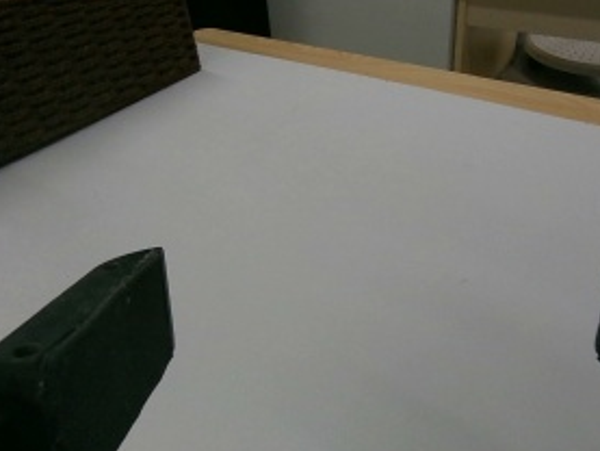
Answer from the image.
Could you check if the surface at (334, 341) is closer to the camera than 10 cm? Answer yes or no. no
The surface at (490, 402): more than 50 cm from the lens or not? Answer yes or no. no
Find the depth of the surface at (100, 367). 7.3 cm
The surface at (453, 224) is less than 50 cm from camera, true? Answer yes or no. yes
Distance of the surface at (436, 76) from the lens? 52.8 cm
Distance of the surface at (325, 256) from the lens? 29.8 cm
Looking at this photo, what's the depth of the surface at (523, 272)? 26.4 cm
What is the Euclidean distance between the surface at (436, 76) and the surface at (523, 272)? 33.0 cm
